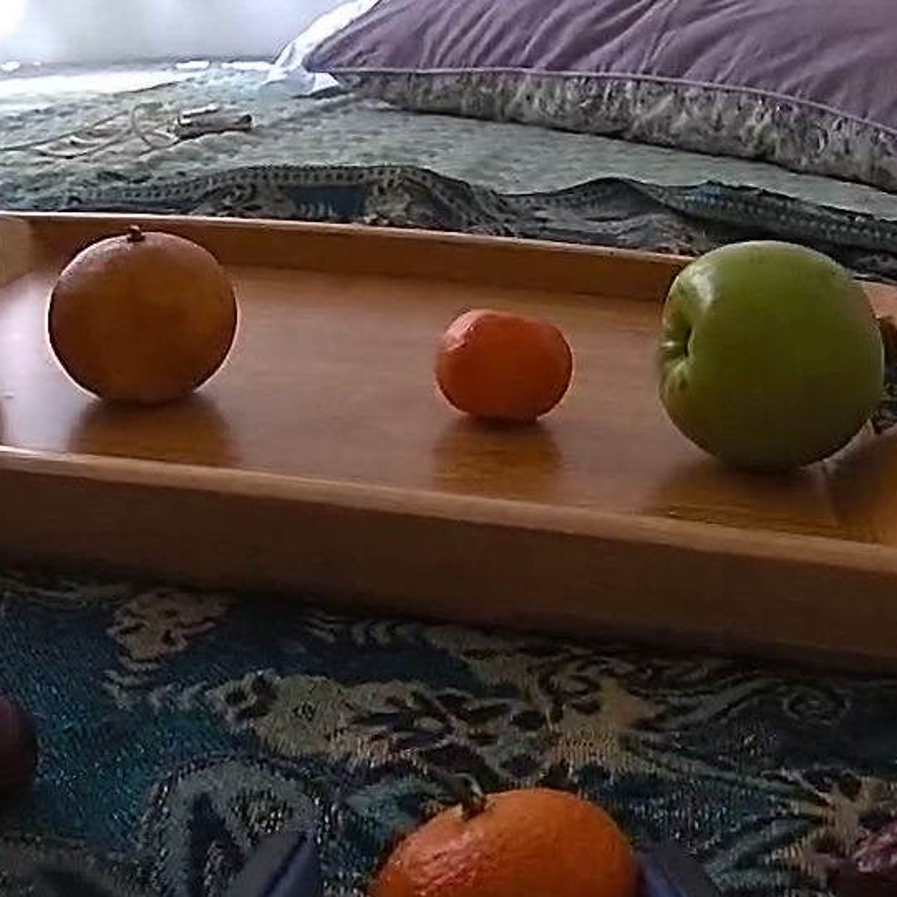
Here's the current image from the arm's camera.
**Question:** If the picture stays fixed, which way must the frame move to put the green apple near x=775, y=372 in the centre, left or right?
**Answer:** right

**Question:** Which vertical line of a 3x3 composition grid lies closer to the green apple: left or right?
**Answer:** right

